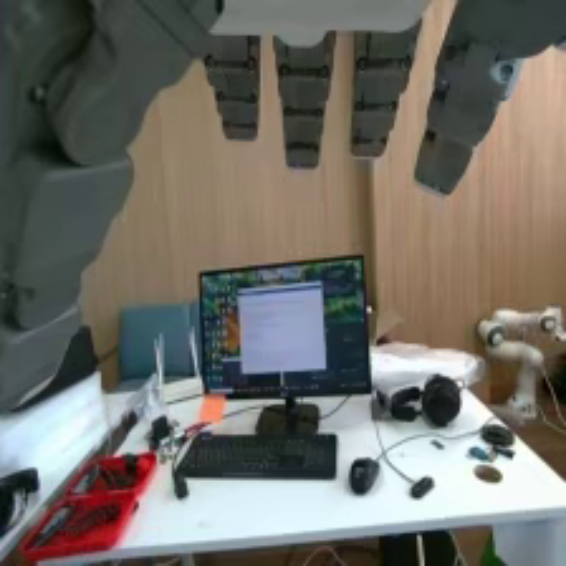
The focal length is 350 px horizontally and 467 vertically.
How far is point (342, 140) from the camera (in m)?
2.649
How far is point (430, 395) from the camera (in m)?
1.029
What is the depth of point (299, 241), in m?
2.694
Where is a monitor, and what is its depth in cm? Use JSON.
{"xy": [284, 332], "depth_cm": 110.6}
